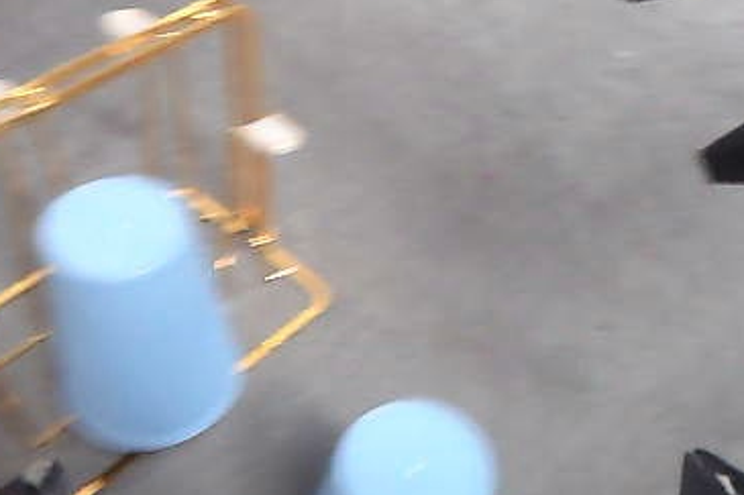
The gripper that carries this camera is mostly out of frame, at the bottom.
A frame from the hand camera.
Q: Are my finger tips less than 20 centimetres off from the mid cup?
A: No
